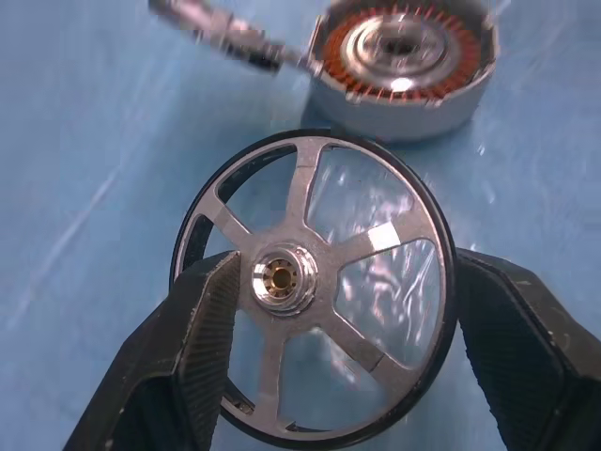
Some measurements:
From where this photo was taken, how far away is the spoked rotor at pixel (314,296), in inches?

Close to 3.9 in.

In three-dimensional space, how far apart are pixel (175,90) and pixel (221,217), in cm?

Somewhere around 15.5 cm.

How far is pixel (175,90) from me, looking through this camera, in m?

The depth is 0.229 m.

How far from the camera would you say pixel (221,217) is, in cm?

About 11.0 cm from the camera.

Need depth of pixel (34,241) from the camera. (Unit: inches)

The camera is 7.8 in from pixel (34,241).

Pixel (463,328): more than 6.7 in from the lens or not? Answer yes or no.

No.

